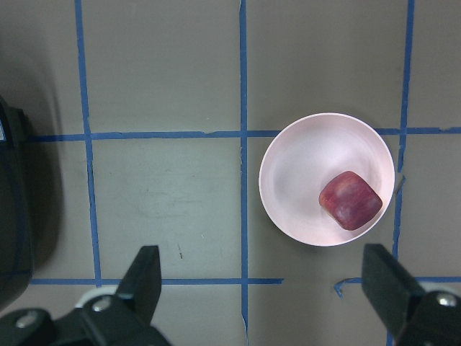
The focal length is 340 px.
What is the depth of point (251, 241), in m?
0.536
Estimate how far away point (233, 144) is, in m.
0.514
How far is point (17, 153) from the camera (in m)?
0.468
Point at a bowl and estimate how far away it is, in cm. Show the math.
Position in the image: (322, 145)
Edge pixels: (258, 179), (394, 179)
Apparent size = 394 - 258 = 136 px
Real size ≈ 19.6 cm
Depth = focal length × real size / apparent size = 340 × 19.6 / 136 = 49.0 cm
